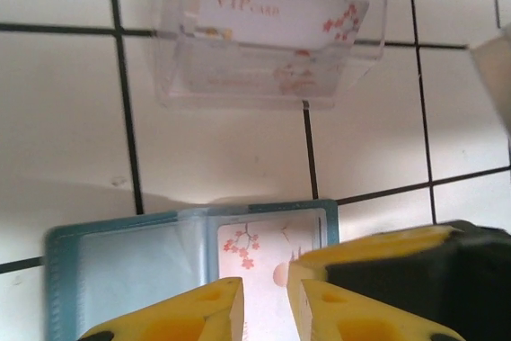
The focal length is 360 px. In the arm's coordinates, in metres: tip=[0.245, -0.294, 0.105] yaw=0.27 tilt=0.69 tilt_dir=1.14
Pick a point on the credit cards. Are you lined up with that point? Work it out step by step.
Credit cards: at (254, 252)
Spot straight below the gripper: (182, 242)
Offset right in the image ≈ 0.038 m
Offset up in the image ≈ -0.008 m
Image right, in the arm's axes = (cos(yaw), sin(yaw)) = (cos(0.27), sin(0.27)) = (0.964, 0.267)
Image up, in the arm's axes = (-sin(yaw), cos(yaw)) = (-0.267, 0.964)
Move = offset right × image right + offset up × image up = 0.038 × (0.964, 0.267) + (-0.008) × (-0.267, 0.964) = (0.039, 0.002) m
Goal = tip + move = (0.245, -0.294) + (0.039, 0.002) = (0.284, -0.292) m
Distance to move = √(0.039² + 0.002²) = 0.039 m
Lined up (within 0.02 m)? 0.039 ≥ 0.02, so no
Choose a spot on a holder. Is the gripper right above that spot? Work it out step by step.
Holder: at (189, 74)
Spot straight below the gripper: (182, 242)
Offset right in the image ≈ 0.002 m
Offset up in the image ≈ 0.085 m
Image right, in the arm's axes = (cos(yaw), sin(yaw)) = (cos(0.27), sin(0.27)) = (0.964, 0.267)
Image up, in the arm's axes = (-sin(yaw), cos(yaw)) = (-0.267, 0.964)
Move = offset right × image right + offset up × image up = 0.002 × (0.964, 0.267) + 0.085 × (-0.267, 0.964) = (-0.021, 0.082) m
Goal = tip + move = (0.245, -0.294) + (-0.021, 0.082) = (0.224, -0.212) m
Distance to move = √((-0.021)² + 0.082²) = 0.085 m
Lined up (within 0.02 m)? 0.085 ≥ 0.02, so no
